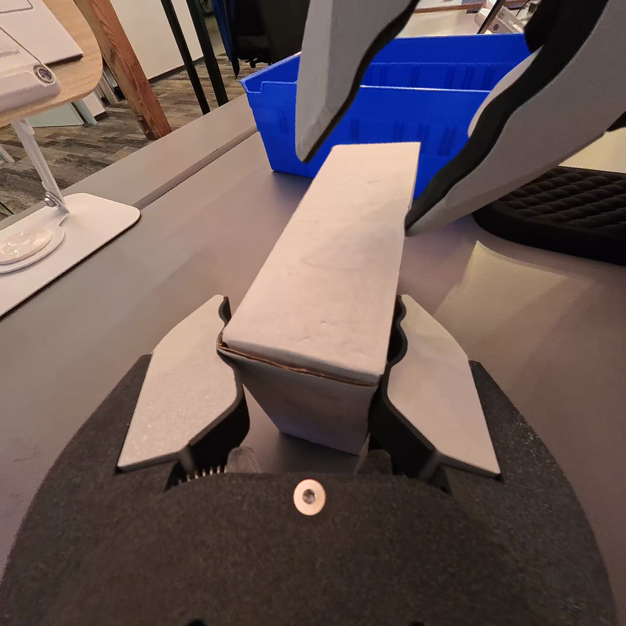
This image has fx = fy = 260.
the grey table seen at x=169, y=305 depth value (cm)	24.0
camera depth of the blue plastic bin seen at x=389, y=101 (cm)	23.9
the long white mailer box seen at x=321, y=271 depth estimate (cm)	9.4
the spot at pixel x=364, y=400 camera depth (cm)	8.1
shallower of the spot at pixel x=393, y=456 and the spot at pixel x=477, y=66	spot at pixel x=393, y=456
